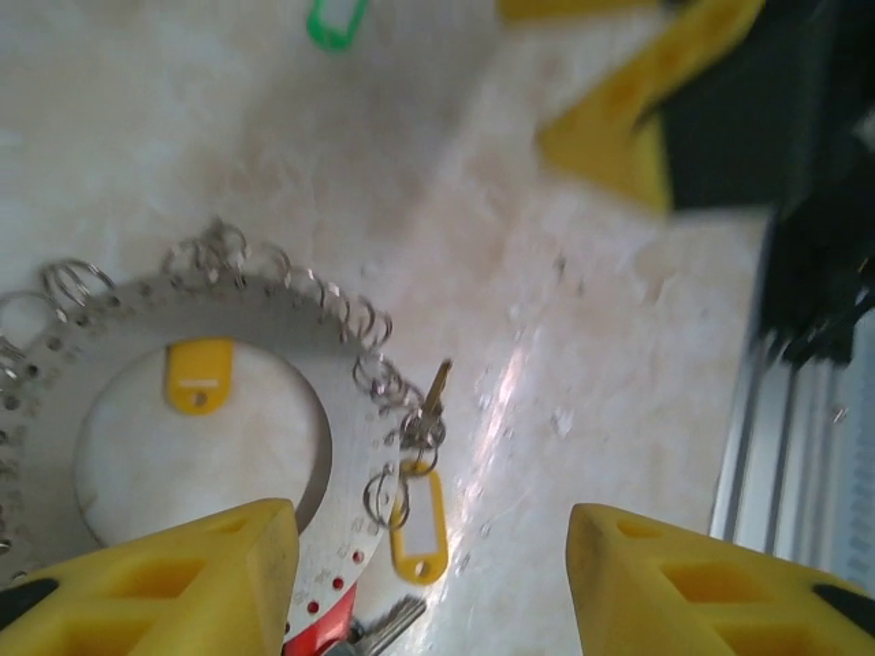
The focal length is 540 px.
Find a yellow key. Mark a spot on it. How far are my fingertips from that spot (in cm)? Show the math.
Where the fingertips would meet: at (433, 528), depth ≈ 9.4 cm
Yellow key: at (201, 362), depth ≈ 20.1 cm
Ahead = object depth − fingertip depth = 20.1 − 9.4 = 10.7 cm
Right of the fingertips ≈ -8.6 cm
Down from the fingertips ≈ -2.3 cm
Straight-line distance = √(ahead² + right² + down²) = √(10.7² + (-8.6)² + (-2.3)²) = 13.9 cm
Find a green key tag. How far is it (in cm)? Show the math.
Position in the image: (326, 26)
Edges: (308, 25), (358, 25)
Apparent span = 358 − 308 = 50 px
Actual span ≈ 2.5 cm
Depth = focal length × actual span / apparent span = 540 × 2.5 / 50 = 27.0 cm
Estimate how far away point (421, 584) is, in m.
0.215
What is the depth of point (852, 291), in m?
0.345
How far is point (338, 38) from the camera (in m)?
0.261
